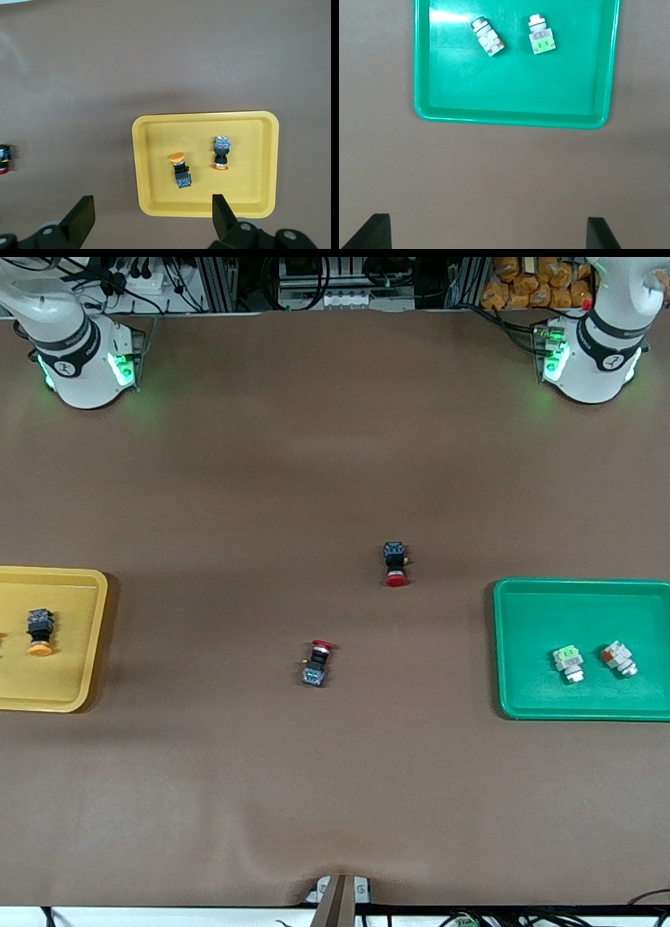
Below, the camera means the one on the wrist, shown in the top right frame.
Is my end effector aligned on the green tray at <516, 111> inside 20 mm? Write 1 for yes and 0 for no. 0
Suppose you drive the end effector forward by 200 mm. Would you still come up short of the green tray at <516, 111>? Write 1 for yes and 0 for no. 1
